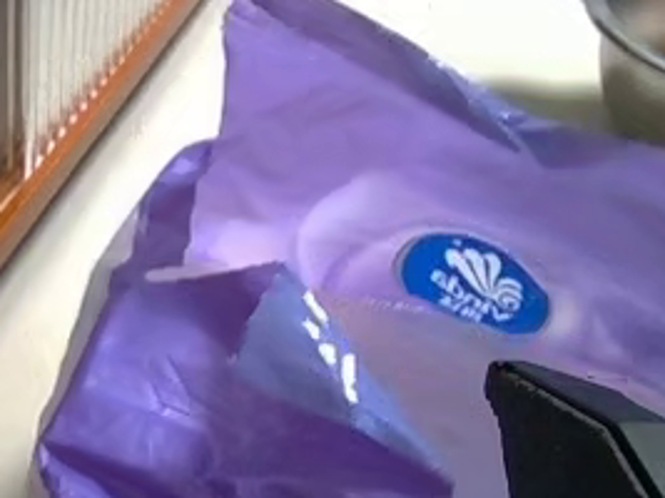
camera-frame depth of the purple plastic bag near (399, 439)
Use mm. 118 mm
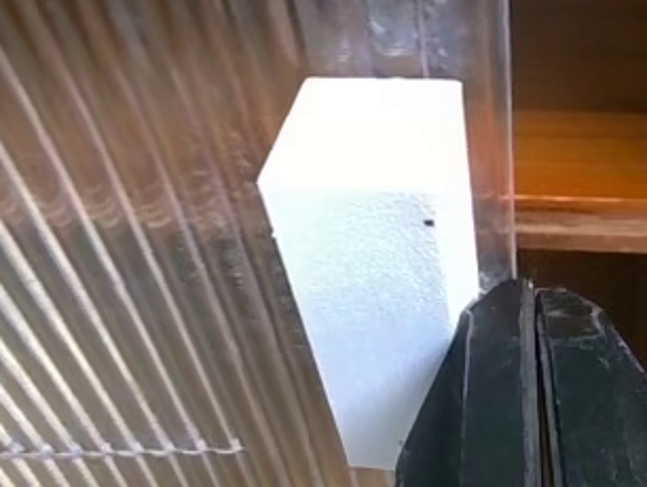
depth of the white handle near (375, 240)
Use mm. 92 mm
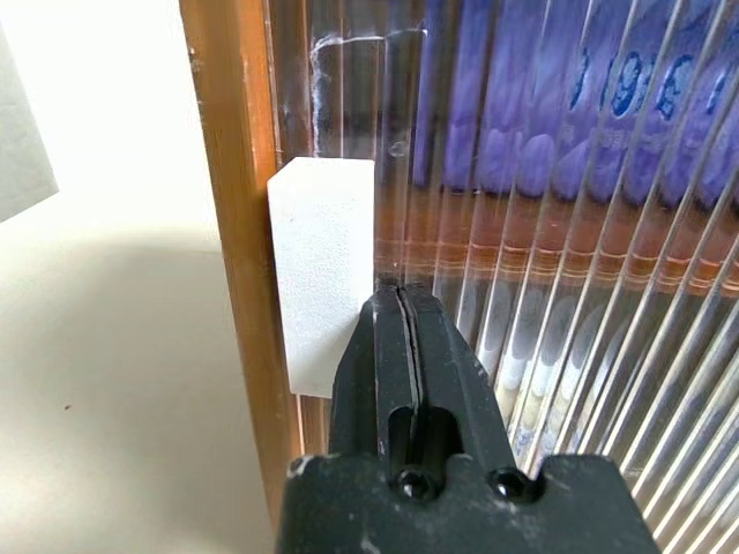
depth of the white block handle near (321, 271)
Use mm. 99 mm
